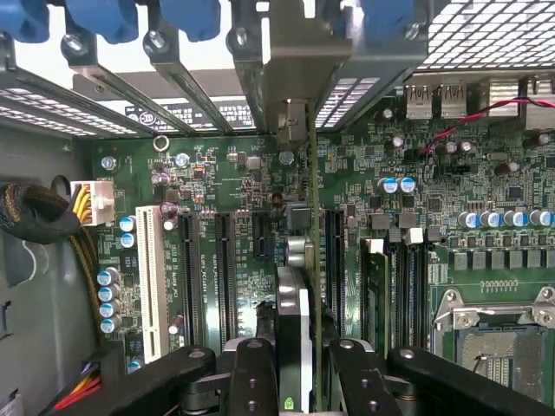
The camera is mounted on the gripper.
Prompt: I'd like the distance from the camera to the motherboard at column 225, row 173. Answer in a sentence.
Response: The motherboard at column 225, row 173 sits about 19.2 centimeters away.

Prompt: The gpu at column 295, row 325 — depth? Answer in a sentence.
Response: I'd estimate 12.0 centimeters.

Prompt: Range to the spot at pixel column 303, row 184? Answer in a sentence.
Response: Its depth is about 19.2 centimeters.

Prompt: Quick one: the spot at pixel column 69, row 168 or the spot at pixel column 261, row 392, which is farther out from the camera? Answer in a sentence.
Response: It's the spot at pixel column 69, row 168.

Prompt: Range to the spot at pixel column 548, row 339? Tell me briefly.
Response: 19.6 centimeters.

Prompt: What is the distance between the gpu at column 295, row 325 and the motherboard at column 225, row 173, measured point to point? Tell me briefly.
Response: Approximately 10.1 centimeters.

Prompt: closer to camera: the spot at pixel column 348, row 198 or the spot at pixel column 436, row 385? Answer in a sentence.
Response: The spot at pixel column 436, row 385 is nearer the lens.

